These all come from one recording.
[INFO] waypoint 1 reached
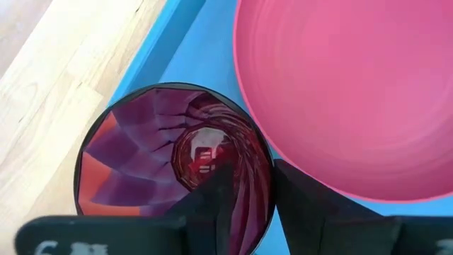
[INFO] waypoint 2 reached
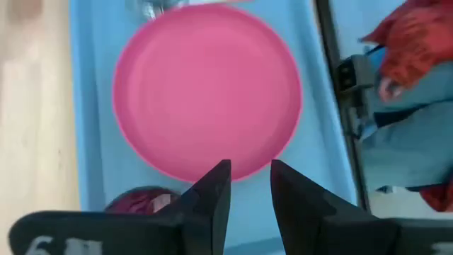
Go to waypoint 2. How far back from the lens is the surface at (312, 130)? About 0.348 m
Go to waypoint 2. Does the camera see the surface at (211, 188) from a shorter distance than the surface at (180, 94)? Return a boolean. True
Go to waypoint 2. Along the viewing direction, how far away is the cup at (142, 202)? About 0.225 m
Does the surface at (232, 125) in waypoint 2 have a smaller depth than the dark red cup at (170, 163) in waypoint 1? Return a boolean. False
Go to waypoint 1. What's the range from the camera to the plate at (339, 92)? About 0.212 m
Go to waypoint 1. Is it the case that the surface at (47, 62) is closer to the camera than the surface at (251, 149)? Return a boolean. False
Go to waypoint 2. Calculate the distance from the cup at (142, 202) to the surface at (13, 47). About 0.314 m
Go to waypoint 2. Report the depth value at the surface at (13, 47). About 0.329 m
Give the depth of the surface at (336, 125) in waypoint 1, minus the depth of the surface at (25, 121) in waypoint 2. -0.102 m
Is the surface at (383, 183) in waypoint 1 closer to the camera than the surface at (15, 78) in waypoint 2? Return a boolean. True
